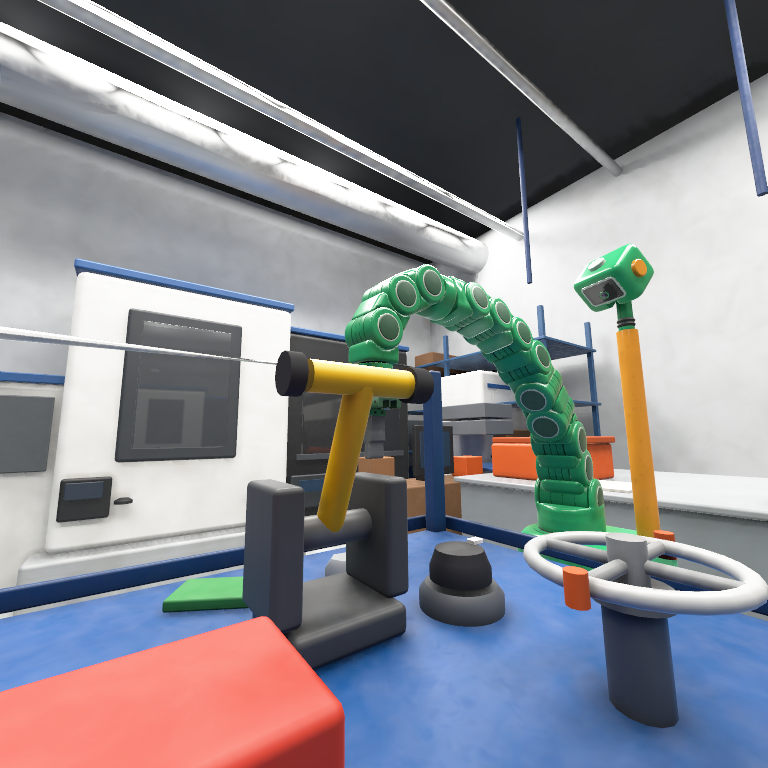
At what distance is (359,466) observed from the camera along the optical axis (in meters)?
2.74

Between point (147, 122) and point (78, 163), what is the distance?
144.2 centimetres

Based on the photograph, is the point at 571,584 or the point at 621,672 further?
the point at 621,672

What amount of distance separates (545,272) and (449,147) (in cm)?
197.3

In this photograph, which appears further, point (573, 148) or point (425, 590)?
point (573, 148)

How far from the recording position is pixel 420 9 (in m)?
2.87

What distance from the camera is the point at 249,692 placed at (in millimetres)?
201

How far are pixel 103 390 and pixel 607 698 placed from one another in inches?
136.17

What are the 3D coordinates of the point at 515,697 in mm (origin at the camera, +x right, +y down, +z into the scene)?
(131, 313, 365)

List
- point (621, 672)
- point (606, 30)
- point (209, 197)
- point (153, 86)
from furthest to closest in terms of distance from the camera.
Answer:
point (209, 197), point (153, 86), point (606, 30), point (621, 672)

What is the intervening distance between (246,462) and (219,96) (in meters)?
3.57

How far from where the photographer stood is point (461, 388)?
4.17 metres

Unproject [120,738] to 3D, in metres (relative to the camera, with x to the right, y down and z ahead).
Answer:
(-0.124, 0.166, 0.171)

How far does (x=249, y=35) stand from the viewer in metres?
3.04

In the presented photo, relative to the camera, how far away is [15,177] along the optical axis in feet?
11.67

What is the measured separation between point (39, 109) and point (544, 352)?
13.809 ft

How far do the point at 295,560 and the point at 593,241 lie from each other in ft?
16.73

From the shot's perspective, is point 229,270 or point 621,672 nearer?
point 621,672

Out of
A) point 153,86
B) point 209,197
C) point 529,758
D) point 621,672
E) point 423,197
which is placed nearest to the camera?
point 529,758

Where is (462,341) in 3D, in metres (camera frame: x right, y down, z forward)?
(1.282, -0.694, 5.957)

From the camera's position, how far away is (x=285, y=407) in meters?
3.67

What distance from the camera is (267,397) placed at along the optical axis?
11.735 ft

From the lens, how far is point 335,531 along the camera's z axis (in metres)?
0.50
